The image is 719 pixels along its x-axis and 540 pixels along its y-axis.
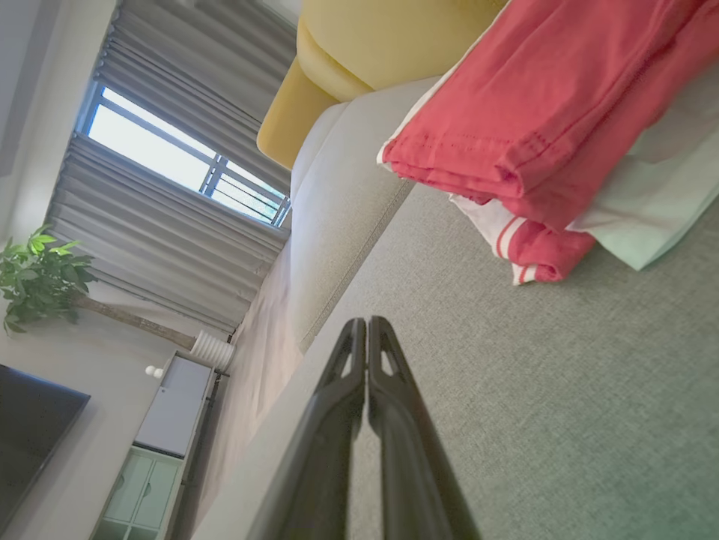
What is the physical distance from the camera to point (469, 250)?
0.24 metres

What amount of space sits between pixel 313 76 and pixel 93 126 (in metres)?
2.47

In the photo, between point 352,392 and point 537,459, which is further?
point 537,459

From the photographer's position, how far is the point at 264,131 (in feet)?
8.83

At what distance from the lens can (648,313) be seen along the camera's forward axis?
0.13 metres

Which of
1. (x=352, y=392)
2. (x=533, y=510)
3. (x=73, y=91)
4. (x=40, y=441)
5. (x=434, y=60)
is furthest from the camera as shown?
(x=73, y=91)

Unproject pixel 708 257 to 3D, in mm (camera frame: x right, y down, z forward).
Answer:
(121, -5, 124)

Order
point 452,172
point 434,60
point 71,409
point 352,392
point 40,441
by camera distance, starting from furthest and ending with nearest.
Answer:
point 71,409
point 40,441
point 434,60
point 452,172
point 352,392

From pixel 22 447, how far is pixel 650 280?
117.18 inches

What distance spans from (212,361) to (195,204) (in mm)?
1530

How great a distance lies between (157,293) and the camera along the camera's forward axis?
3860mm

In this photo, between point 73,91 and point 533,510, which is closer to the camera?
point 533,510

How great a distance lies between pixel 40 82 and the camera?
9.824 ft

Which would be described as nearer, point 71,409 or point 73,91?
point 71,409

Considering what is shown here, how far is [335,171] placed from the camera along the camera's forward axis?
0.91 m

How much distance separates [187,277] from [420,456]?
4210 mm

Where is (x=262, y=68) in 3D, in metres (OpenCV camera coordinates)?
(-0.832, -1.723, 3.295)

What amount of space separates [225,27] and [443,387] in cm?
377.5

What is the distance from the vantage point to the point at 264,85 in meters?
3.34

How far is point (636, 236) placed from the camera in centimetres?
13.9

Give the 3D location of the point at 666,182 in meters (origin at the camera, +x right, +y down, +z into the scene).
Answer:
(0.119, -0.034, 0.141)

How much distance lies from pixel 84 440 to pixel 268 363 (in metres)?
1.39

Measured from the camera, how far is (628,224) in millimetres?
142
